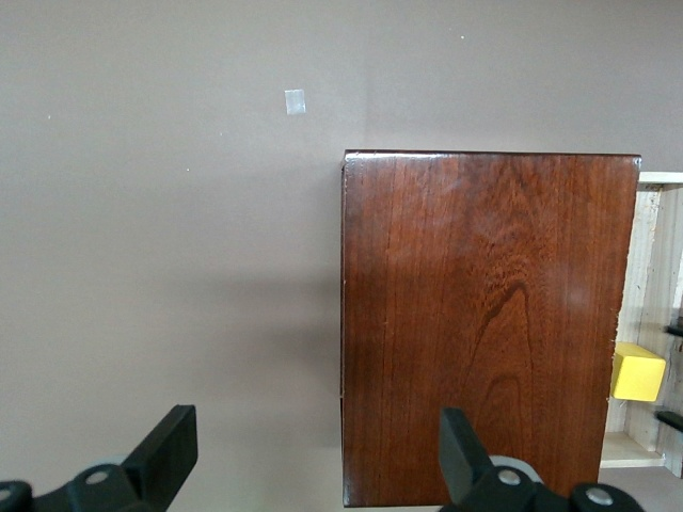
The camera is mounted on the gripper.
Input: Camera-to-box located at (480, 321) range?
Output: 37.5cm
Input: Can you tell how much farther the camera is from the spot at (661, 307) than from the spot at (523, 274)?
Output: 8.7cm
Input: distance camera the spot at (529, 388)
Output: 39.0cm
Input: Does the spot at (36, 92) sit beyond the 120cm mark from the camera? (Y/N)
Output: N
